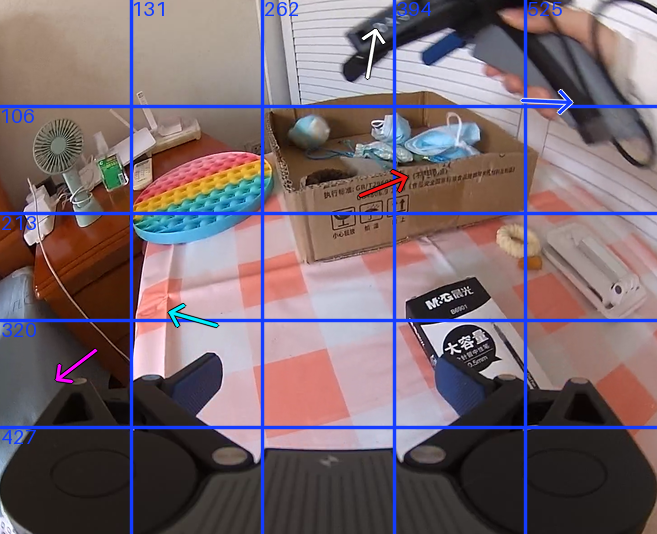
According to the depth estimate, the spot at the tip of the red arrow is 10.4 inches from the camera.
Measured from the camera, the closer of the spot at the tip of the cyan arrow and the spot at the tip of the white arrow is the spot at the tip of the white arrow.
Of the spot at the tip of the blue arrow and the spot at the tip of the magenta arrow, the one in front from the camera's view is the spot at the tip of the blue arrow.
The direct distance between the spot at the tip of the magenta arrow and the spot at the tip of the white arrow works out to 22.5 inches.
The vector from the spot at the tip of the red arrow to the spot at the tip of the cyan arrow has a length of 9.1 inches.
